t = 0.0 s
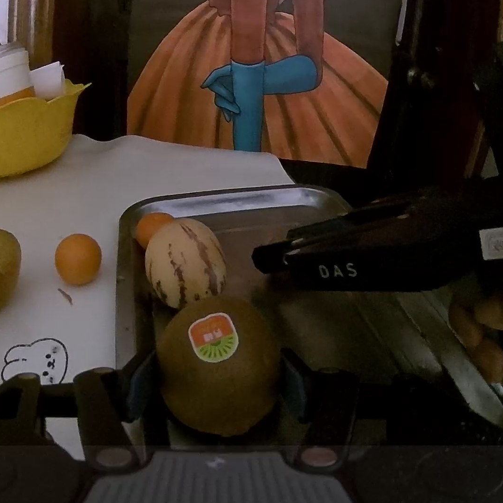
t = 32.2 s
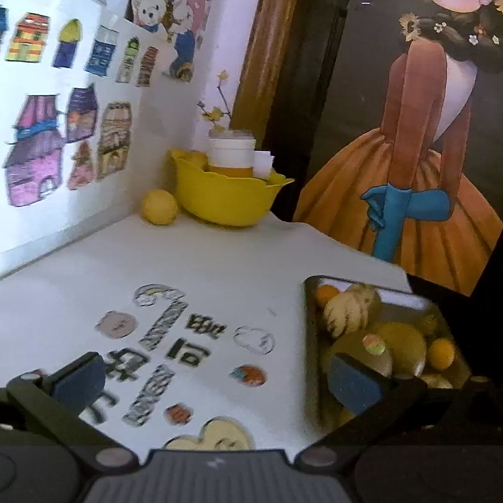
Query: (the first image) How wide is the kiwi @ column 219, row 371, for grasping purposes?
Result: A gripper closing on the kiwi @ column 219, row 371 needs an opening of about 49 mm.
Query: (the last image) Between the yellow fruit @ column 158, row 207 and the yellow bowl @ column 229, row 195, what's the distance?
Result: The real-world distance between the yellow fruit @ column 158, row 207 and the yellow bowl @ column 229, row 195 is approximately 112 mm.
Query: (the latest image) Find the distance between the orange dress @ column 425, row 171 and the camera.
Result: The depth of the orange dress @ column 425, row 171 is 769 mm.
